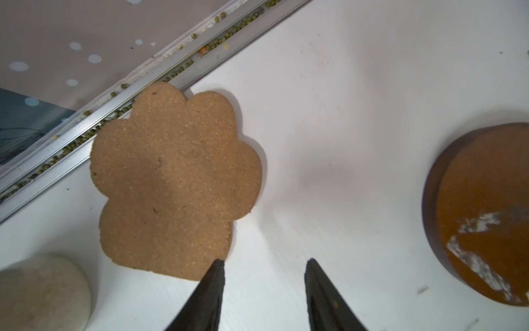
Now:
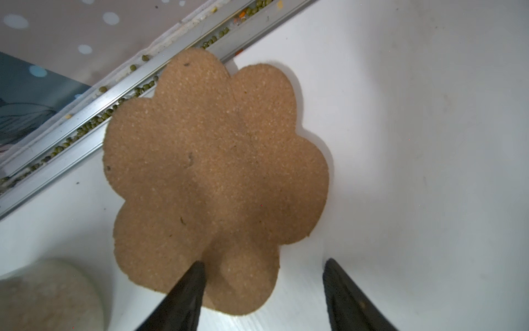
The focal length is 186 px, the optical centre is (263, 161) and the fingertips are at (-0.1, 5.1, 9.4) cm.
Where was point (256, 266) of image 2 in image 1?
[212, 239]
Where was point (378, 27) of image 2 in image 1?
[290, 63]
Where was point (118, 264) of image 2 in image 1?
[103, 250]
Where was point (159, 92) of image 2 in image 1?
[134, 114]
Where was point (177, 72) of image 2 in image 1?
[147, 99]
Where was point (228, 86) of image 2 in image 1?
[185, 108]
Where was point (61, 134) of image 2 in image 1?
[48, 153]
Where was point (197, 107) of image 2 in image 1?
[163, 123]
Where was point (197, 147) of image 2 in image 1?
[164, 153]
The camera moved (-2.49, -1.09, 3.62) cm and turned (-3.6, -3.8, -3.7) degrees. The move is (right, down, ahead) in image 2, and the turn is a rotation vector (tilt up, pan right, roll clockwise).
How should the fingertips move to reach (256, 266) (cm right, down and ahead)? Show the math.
Same point in image 1: (212, 239)
Lens distortion: small
Corrected for the turn = (212, 239) rotated by (3.6, 3.8, 3.7) degrees = (222, 222)
Parallax in y = 222 - 266 = -44 px
Pixels from centre = 222 - 161 = 61 px
Depth = (focal length * move down - pixels from centre * move ahead) / parallax = (186 * (-1.09) - 61 * 3.62) / (-44) = (-202.74 - 220.82) / (-44) = -423.56 / (-44) = 9.6 cm
Right of the camera ≈ -0.4 cm
Down from the camera ≈ 5.1 cm
From the fingertips = (right, down, depth) - fingertips = (-0.4, 5.1, 9.6) - (-0.1, 5.1, 9.4) = (-0.3, 0.0, 0.2) cm
If I closed now, would that point be between the fingertips? yes
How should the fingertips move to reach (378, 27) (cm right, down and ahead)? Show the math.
Same point in image 1: (290, 63)
Lens distortion: small
Corrected for the turn = (290, 63) rotated by (3.6, 3.8, 3.7) degrees = (311, 49)
Parallax in x = 311 - 378 = -67 px
Pixels from centre = 311 - 263 = 48 px
Depth = (focal length * move right - pixels from centre * move ahead) / parallax = (186 * (-2.49) - 48 * 3.62) / (-67) = (-463.14 - 173.76) / (-67) = -636.9 / (-67) = 9.5 cm
Right of the camera ≈ 5.9 cm
Down from the camera ≈ -6.4 cm
From the fingertips = (right, down, depth) - fingertips = (5.9, -6.4, 9.5) - (-0.1, 5.1, 9.4) = (6.0, -11.5, 0.1) cm
If I closed now, would that point be between the fingertips? no
